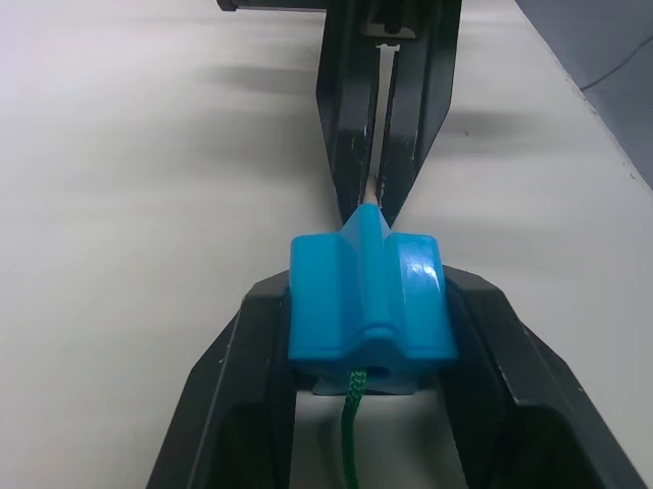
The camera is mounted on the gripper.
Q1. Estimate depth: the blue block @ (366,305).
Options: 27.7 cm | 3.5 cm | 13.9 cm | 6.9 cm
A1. 6.9 cm

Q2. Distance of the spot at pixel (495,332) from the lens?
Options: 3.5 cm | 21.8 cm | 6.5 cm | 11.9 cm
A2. 6.5 cm

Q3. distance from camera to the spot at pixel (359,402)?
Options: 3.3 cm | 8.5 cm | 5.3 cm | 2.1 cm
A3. 8.5 cm

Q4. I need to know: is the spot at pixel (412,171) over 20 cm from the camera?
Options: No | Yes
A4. No

